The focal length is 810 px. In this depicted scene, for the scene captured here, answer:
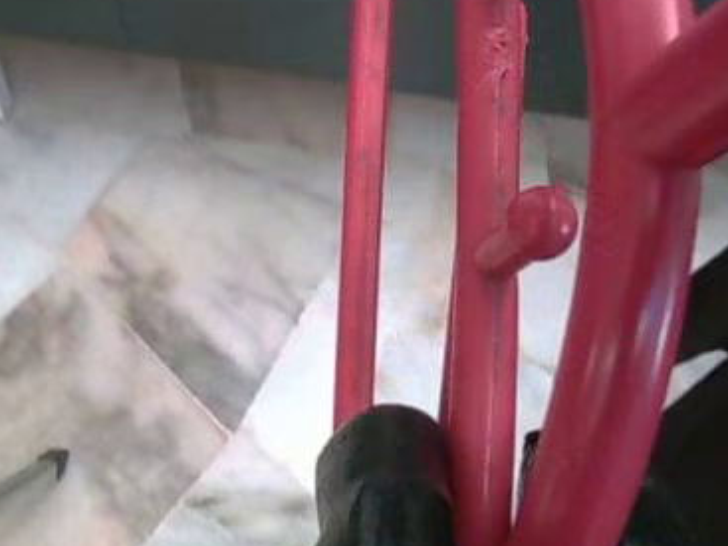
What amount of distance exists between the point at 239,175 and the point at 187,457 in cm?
40.0

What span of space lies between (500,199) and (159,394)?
2.845ft

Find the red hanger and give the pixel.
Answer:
[496,370]

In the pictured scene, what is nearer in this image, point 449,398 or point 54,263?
point 449,398

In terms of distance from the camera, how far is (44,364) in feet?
3.00

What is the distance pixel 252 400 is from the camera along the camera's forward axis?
91.0 centimetres

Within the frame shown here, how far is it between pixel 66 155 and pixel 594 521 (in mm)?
1124

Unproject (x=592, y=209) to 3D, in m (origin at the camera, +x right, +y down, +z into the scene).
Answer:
(0.017, -0.005, 0.061)

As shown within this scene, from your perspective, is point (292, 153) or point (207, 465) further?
point (292, 153)

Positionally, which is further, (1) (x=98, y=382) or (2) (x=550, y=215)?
(1) (x=98, y=382)

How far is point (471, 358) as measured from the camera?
0.08m

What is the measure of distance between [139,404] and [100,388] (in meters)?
0.05

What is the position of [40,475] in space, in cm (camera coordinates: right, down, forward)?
(-32.8, 20.5, 80.5)

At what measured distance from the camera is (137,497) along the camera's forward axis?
2.744ft

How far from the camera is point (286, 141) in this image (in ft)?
3.73

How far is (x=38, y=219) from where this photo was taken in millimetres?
1028

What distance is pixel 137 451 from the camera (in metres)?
0.86

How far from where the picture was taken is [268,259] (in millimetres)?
1021
